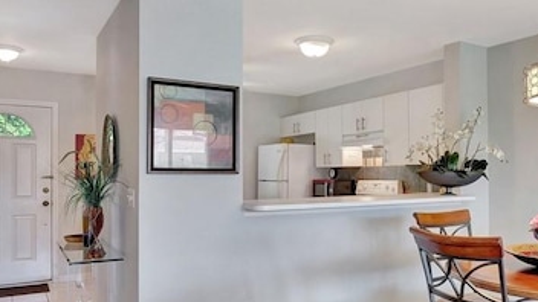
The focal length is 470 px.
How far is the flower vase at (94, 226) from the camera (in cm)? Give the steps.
Opposite edges: (93, 206), (93, 246)
True span ≈ 28.0 cm
Apparent span = 246 - 206 = 40 px
Depth = focal length · true span / apparent span = 470 · 28.0 / 40 = 329.0 cm
